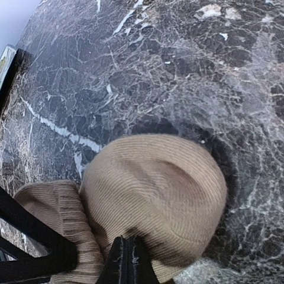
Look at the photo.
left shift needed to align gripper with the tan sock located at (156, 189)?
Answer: no
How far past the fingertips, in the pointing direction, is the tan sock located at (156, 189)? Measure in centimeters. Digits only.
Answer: 0.5
